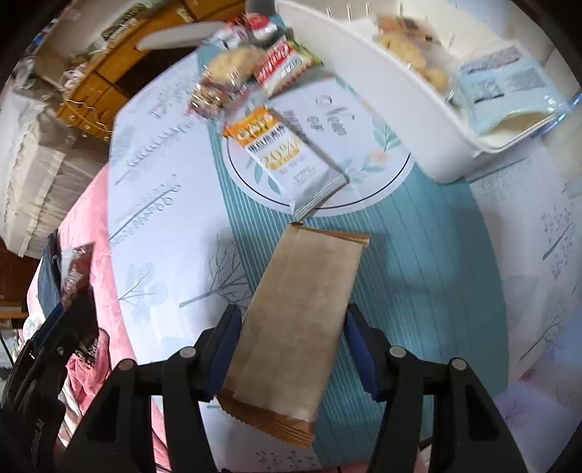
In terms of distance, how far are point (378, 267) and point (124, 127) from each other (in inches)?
15.96

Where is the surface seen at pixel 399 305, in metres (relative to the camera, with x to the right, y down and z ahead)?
(0.075, 0.038, 0.140)

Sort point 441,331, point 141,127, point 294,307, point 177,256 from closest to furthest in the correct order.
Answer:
point 294,307 < point 441,331 < point 177,256 < point 141,127

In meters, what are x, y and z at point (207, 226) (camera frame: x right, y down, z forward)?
(-0.071, -0.020, 0.175)

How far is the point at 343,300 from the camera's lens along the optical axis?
105 millimetres

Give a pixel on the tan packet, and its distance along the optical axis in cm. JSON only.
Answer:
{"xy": [298, 320], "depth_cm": 10.1}

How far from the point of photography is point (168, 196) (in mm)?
190

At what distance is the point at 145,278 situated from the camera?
18.4 centimetres

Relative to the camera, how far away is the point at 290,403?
0.080 m

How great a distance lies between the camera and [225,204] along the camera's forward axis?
0.174m

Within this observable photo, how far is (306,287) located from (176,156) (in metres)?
0.196

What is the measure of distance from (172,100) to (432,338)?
0.392m

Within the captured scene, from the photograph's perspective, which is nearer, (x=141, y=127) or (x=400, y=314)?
(x=400, y=314)

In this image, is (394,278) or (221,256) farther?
(221,256)

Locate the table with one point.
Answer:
(429, 262)

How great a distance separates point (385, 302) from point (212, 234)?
0.468 feet

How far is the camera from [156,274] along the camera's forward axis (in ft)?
0.596

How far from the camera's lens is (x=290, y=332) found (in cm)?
10.0

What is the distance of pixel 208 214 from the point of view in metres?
0.176
